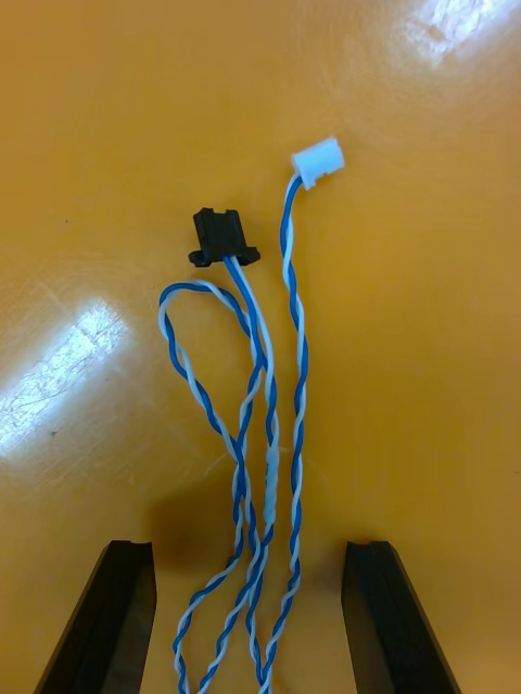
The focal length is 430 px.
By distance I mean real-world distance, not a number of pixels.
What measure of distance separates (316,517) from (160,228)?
0.075 m

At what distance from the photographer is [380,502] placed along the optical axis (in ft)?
0.326

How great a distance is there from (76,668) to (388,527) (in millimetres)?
69

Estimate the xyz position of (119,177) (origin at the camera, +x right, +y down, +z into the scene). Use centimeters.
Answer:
(-2.7, -3.5, 8.8)

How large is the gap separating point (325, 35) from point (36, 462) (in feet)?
0.374

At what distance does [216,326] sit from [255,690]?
10.4 cm

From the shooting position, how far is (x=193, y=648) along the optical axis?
0.385ft

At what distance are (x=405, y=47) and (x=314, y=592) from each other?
0.397 ft

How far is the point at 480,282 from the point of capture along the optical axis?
0.277ft

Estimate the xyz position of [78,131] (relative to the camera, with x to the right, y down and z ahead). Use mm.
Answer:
(-35, -44, 86)

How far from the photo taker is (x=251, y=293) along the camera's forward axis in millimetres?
83

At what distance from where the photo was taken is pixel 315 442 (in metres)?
0.097

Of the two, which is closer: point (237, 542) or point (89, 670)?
point (89, 670)

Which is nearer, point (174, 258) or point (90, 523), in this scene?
point (174, 258)

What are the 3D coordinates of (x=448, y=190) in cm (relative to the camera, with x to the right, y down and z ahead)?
(3.8, -3.0, 8.1)

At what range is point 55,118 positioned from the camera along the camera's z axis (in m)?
0.086

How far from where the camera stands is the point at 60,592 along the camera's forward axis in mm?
119

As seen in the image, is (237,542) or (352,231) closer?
(352,231)

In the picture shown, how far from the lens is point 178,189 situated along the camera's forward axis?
0.087 metres

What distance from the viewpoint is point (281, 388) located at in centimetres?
9.5
